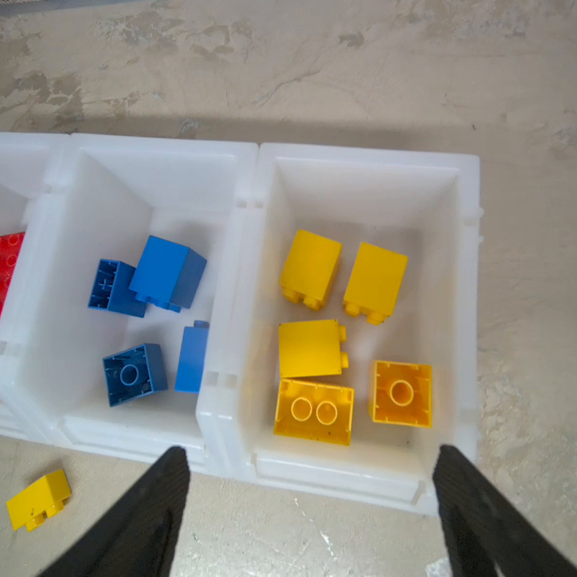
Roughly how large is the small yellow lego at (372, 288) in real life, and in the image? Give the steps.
Real size: about 4.2 cm
Opposite edges: (365, 314), (385, 249)
Size in the image = sqrt((385 - 365)^2 + (314 - 249)^2) = 68 px
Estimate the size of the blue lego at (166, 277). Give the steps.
Real size: about 4.2 cm
Opposite edges: (156, 305), (178, 244)
Size in the image = sqrt((178 - 156)^2 + (305 - 244)^2) = 65 px
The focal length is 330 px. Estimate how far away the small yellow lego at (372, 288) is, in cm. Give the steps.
Distance from the camera = focal length * real size / size in the image = 330 * 4.2 / 68 = 20.4 cm
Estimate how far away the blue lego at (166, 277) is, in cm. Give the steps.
Distance from the camera = focal length * real size / size in the image = 330 * 4.2 / 65 = 21.3 cm
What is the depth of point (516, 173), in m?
0.25
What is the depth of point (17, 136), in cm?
20.6
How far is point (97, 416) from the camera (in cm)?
20.4
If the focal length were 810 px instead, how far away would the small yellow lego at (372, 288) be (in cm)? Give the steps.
Distance from the camera = focal length * real size / size in the image = 810 * 4.2 / 68 = 50.0 cm
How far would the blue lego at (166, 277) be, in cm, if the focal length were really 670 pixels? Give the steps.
Distance from the camera = focal length * real size / size in the image = 670 * 4.2 / 65 = 43.3 cm
